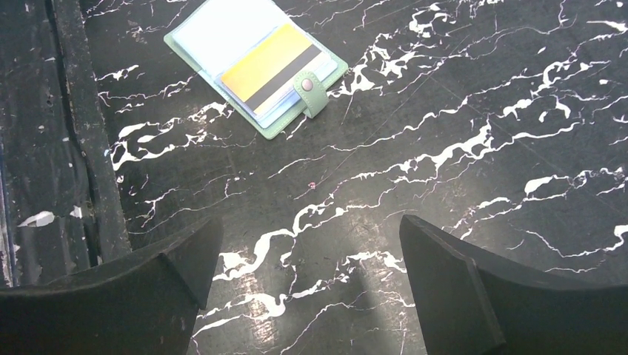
The depth gap between the surface at <412, 223> and the farther surface at <274, 117> is 15.4 cm.
Along the camera's viewing axis, the surface at <280, 225> is 26.8 cm out.
The scene depth at the surface at <499, 161> is 27.4 cm.
